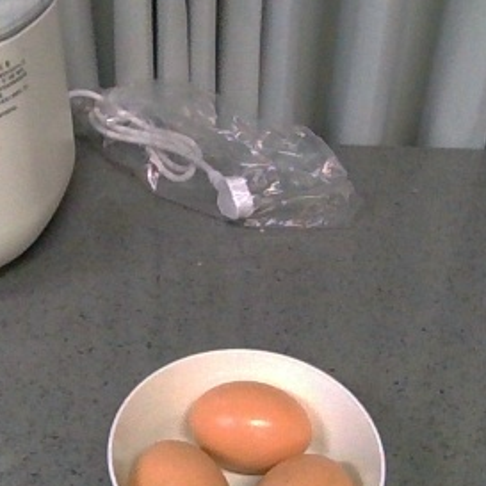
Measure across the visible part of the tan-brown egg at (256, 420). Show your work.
Physical size ≈ 4.7 cm
Opposite edges: (206, 448), (295, 399)
Size in pixels = sqrt((295 - 206)^2 + (448 - 399)^2) = 102 px
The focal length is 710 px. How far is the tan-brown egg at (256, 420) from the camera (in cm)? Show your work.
Depth = focal length * physical size / size in pixels = 710 * 4.7 / 102 = 32.7 cm
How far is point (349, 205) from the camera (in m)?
0.548
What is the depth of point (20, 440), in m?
0.366
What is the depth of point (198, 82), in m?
0.652
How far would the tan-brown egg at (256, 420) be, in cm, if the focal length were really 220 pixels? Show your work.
Depth = focal length * physical size / size in pixels = 220 * 4.7 / 102 = 10.1 cm
